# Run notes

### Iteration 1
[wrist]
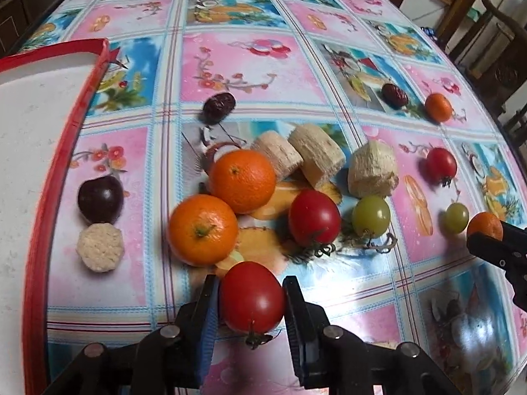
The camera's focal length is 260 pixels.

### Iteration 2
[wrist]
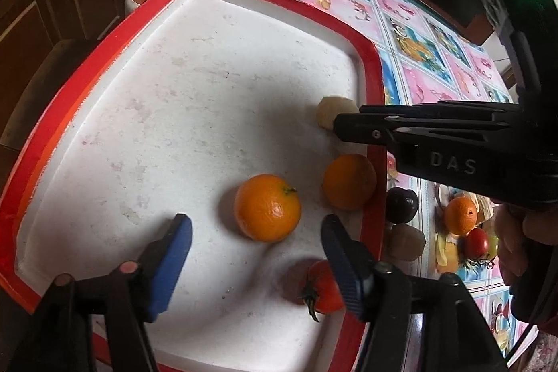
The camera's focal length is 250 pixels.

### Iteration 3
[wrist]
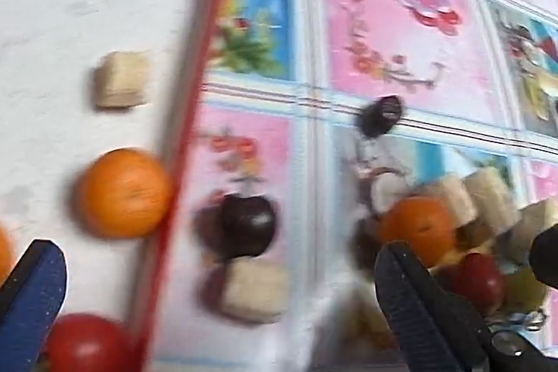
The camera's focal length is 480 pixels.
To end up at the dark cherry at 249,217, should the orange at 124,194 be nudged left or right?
right
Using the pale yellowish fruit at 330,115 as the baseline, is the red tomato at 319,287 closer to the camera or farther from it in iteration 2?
closer
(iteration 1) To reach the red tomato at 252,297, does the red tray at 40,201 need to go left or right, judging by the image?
right
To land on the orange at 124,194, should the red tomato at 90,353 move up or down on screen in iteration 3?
up
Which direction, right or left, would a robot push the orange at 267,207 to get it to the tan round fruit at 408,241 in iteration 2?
right
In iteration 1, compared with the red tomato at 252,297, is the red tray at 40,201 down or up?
up
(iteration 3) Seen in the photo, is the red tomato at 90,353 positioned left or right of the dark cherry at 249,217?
left
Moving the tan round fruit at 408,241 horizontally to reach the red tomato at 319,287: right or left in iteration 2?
left
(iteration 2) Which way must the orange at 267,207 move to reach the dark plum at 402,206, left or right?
right
